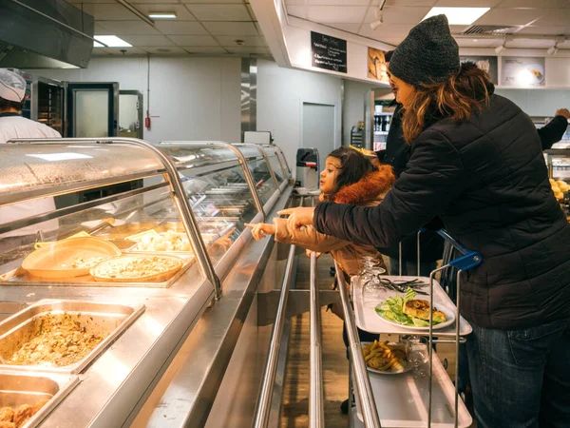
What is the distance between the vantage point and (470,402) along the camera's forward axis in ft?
9.52

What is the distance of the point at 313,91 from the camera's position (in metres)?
10.3

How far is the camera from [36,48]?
488cm

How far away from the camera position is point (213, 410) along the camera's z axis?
4.66 feet

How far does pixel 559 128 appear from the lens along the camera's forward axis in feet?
13.4

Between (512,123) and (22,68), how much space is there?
5.81 meters

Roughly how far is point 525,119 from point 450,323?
691mm

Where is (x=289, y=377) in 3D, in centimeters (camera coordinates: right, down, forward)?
(3, 109, 345)

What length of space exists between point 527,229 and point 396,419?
76 cm

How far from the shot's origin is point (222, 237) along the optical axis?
8.46ft

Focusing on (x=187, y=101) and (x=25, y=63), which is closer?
(x=25, y=63)

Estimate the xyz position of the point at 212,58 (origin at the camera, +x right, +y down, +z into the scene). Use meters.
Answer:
(-1.34, -2.87, 9.49)

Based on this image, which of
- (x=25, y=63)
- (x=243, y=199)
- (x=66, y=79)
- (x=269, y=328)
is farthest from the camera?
(x=66, y=79)

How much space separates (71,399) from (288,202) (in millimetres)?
3920

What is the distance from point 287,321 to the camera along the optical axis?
13.2ft

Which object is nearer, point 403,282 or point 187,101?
point 403,282

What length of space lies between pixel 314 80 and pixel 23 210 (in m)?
7.82

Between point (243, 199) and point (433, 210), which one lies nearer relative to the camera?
point (433, 210)

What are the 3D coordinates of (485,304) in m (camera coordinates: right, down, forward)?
(0.62, 0.28, 1.58)

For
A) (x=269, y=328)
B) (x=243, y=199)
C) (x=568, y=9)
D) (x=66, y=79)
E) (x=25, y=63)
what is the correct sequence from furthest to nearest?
(x=66, y=79) → (x=568, y=9) → (x=25, y=63) → (x=243, y=199) → (x=269, y=328)

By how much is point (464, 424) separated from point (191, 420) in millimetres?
981

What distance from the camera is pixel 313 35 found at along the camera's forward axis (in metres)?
7.30

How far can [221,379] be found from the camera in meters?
1.46
